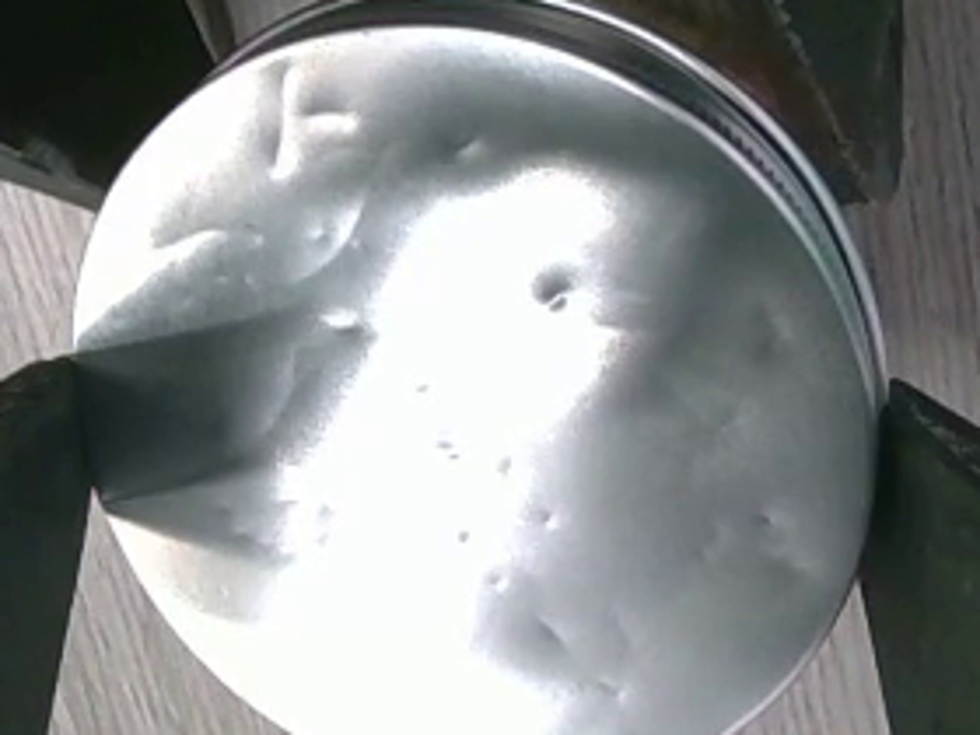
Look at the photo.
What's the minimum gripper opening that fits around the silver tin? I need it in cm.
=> about 7.9 centimetres
